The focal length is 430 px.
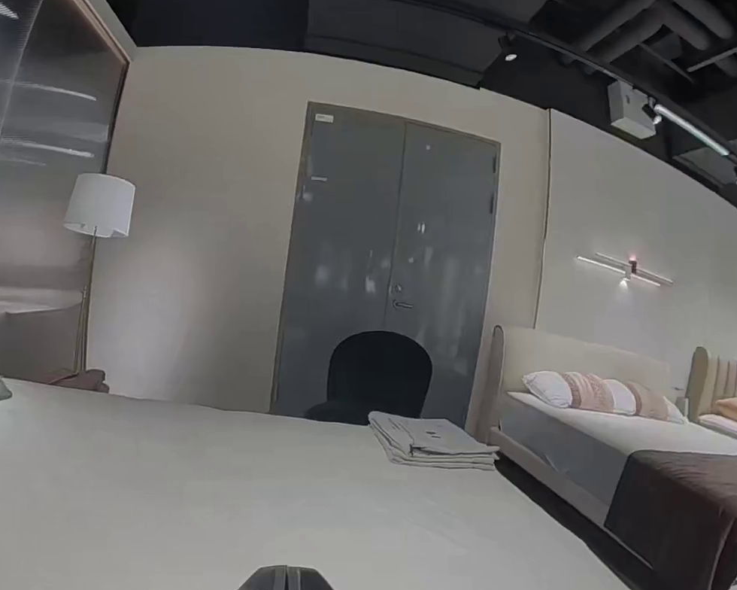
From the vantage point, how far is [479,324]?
3.113m

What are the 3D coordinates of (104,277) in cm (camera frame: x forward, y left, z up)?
(260.7, 180.7, 19.5)

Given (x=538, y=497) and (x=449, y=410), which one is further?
(x=449, y=410)

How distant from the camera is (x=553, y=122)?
127.99 inches

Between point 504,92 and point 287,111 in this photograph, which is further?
point 504,92

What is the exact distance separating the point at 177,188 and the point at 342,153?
3.800 feet

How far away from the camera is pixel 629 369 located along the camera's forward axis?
121.24 inches

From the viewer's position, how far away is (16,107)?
1.518 m

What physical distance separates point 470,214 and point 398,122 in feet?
2.760

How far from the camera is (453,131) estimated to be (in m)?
3.101

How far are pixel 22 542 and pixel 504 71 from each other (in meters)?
3.972

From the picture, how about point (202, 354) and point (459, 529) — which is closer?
point (459, 529)

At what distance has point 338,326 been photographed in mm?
2917

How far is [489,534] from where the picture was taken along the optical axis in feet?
2.208

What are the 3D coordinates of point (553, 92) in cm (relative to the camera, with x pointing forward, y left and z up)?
(331.4, -161.9, 179.1)

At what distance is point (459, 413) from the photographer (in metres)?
3.087

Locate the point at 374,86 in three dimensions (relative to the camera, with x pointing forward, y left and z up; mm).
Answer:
(3002, -86, 1557)

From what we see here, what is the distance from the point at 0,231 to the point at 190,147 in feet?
4.875

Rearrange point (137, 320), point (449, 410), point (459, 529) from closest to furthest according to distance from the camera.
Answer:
1. point (459, 529)
2. point (137, 320)
3. point (449, 410)

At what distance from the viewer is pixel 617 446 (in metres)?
1.667

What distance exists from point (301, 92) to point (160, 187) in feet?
3.940

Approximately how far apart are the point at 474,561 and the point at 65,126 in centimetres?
281.9

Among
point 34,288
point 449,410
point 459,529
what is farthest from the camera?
point 449,410
